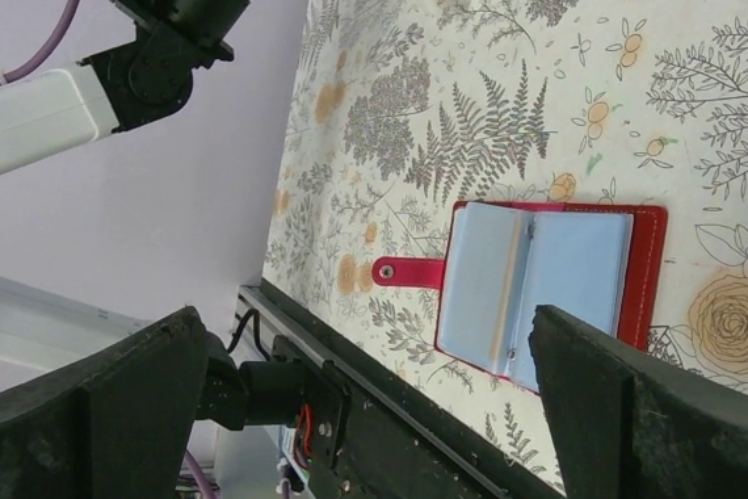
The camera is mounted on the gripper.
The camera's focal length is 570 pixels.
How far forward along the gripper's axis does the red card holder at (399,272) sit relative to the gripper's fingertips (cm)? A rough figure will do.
approximately 16 centimetres
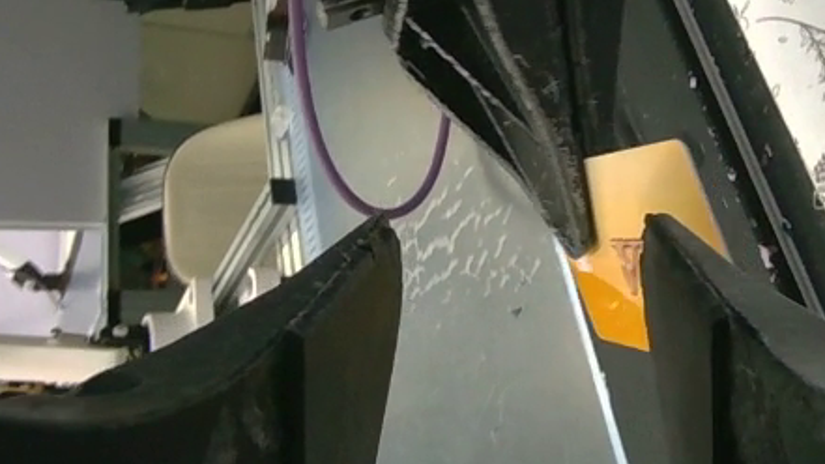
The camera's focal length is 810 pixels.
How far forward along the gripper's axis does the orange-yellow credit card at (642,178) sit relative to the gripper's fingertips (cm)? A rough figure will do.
approximately 3 centimetres
